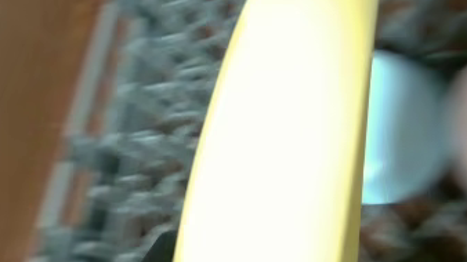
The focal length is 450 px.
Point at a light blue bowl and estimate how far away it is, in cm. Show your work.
Position in the image: (406, 133)
Endpoints: (404, 199), (414, 63)
Apparent size = √((414 - 404)² + (199 - 63)²) = 136 px
Real size ≈ 9.6 cm
Depth = focal length × real size / apparent size = 450 × 9.6 / 136 = 31.8 cm
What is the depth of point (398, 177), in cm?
30.0
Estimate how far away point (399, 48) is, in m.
0.40
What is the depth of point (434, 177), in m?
0.35
